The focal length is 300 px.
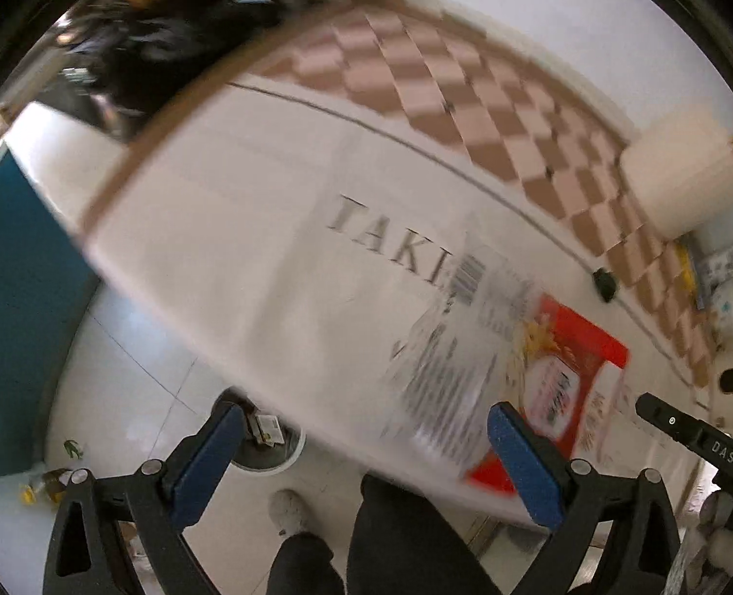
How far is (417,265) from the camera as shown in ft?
0.613

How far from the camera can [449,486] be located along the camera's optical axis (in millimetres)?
155

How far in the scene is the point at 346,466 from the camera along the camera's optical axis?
32.94 inches

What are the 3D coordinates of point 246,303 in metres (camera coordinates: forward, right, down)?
(0.166, -0.071, 0.003)

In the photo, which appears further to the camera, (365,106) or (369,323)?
(365,106)

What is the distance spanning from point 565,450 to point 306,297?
220 millimetres

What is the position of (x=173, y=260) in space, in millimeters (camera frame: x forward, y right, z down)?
(166, -126, -26)

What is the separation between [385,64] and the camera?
0.805 ft

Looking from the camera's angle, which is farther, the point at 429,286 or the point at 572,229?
the point at 572,229

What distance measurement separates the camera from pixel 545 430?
0.555ft

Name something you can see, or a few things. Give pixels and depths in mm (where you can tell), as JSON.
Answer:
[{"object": "teal cabinet", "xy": [17, 298]}, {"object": "round bin", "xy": [264, 448], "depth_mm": 716}]

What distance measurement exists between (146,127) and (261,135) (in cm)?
12.9

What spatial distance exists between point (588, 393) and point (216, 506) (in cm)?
108.5

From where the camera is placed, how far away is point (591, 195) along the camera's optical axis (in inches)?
9.59

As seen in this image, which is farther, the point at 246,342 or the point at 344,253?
the point at 344,253

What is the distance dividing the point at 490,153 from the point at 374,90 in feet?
0.394

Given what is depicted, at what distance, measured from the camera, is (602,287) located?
0.689 feet

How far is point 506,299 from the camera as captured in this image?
0.625 feet
